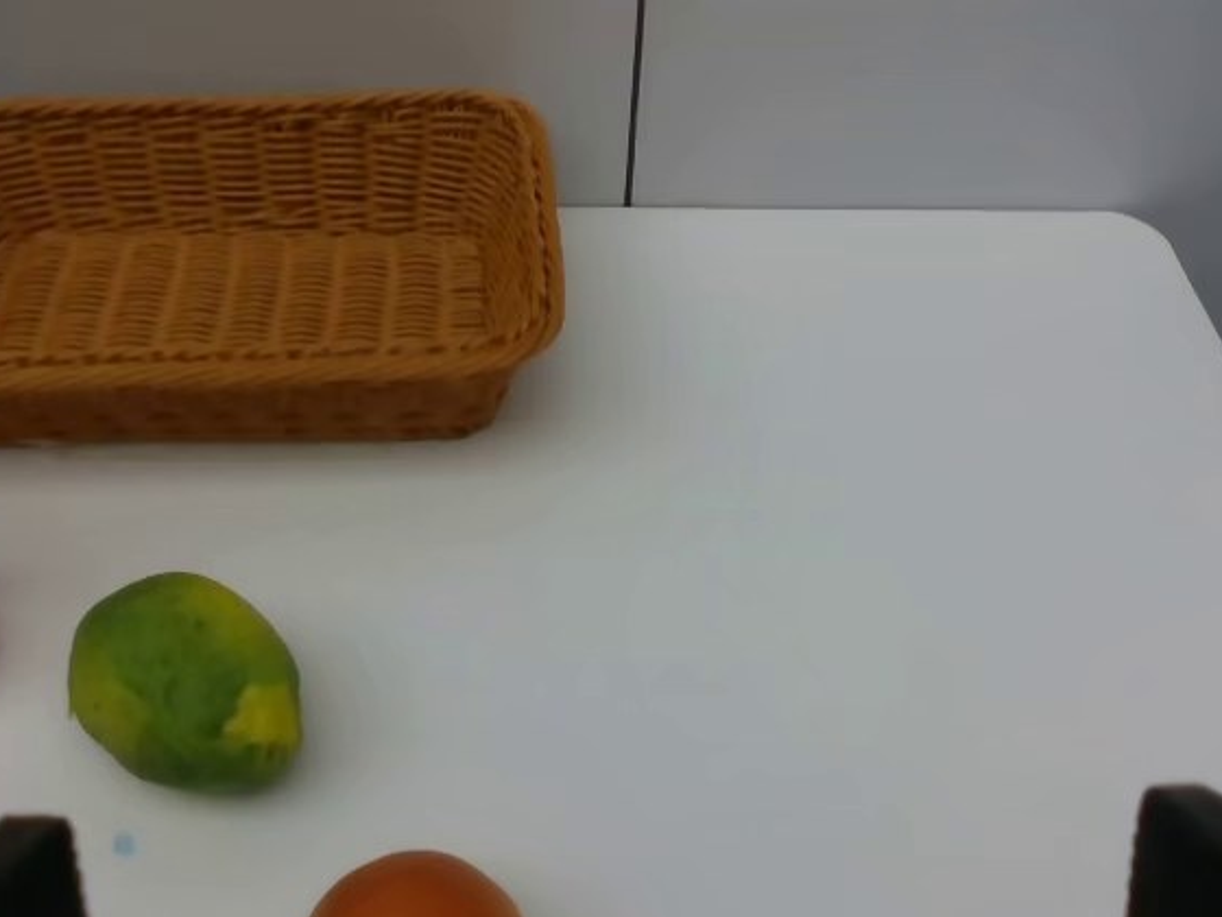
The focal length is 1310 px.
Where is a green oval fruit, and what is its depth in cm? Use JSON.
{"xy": [184, 682], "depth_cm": 39.1}
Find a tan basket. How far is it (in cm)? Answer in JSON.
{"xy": [306, 267], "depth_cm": 61.7}
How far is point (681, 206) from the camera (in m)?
0.666
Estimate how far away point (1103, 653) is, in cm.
47.2
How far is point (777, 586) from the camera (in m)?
0.493
